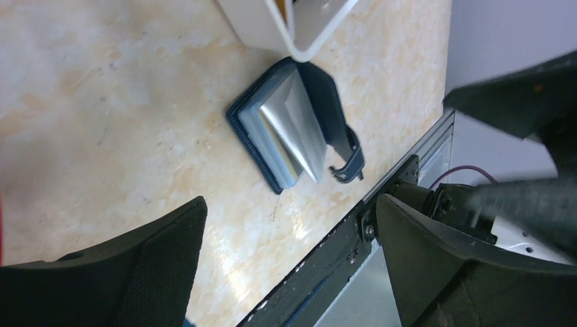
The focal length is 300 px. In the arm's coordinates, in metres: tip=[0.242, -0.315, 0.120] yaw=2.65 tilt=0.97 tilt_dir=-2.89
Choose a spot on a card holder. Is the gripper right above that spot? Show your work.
Card holder: pixel (333, 122)
Where the gripper would land: (189, 162)
Error right in the picture ≈ 0.109 m
Error up in the picture ≈ 0.023 m
Picture right, in the arm's axes = (cos(yaw), sin(yaw)) = (cos(2.65), sin(2.65)) = (-0.882, 0.472)
Picture up, in the arm's axes = (-sin(yaw), cos(yaw)) = (-0.472, -0.882)
Move = error right × picture right + error up × picture up = 0.109 × (-0.882, 0.472) + 0.023 × (-0.472, -0.882) = (-0.107, 0.031) m
Target = tip + move = (0.242, -0.315) + (-0.107, 0.031) = (0.135, -0.284) m
Length of the move = √((-0.107)² + 0.031²) = 0.111 m
Lined up (within 0.02 m)? 0.111 ≥ 0.02, so no
